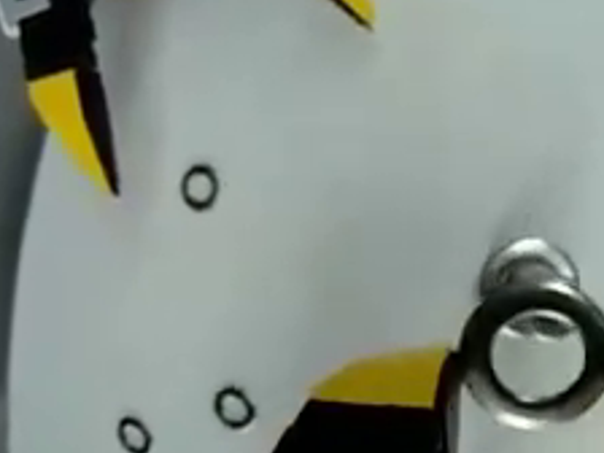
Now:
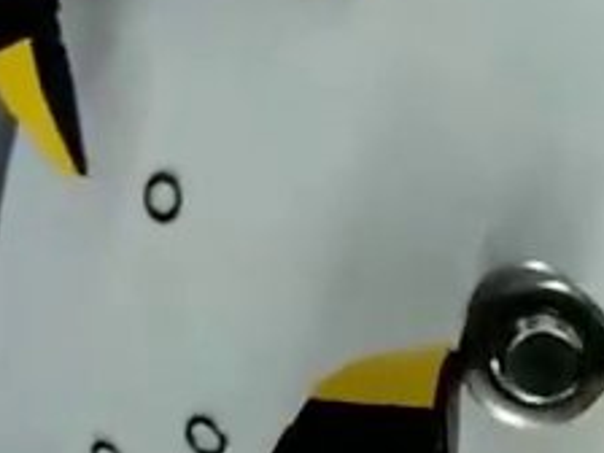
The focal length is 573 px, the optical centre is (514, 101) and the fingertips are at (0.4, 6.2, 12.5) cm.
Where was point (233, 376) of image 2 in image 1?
[256, 355]
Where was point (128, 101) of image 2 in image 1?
[156, 120]
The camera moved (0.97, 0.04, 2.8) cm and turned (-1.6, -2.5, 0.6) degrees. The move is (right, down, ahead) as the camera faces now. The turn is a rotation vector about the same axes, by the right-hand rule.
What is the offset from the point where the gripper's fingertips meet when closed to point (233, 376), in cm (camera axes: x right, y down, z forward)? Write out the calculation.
Same point in image 1: (256, 355)
Lens distortion: too large to triangulate
Depth ≈ 17.0 cm
Right of the camera ≈ -10.1 cm
Down from the camera ≈ 9.9 cm
Offset = (right, down, depth) - fingertips = (-10.1, 9.9, 17.0) - (0.4, 6.2, 12.5) = (-10.5, 3.7, 4.5) cm
Between the fingers? no
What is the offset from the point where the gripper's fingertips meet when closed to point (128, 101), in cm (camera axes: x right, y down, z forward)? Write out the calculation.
Same point in image 1: (156, 120)
Lens distortion: too large to triangulate
Depth ≈ 18.8 cm
Right of the camera ≈ -15.2 cm
Down from the camera ≈ 0.0 cm
Offset = (right, down, depth) - fingertips = (-15.2, 0.0, 18.8) - (0.4, 6.2, 12.5) = (-15.6, -6.2, 6.3) cm
Between the fingers? no
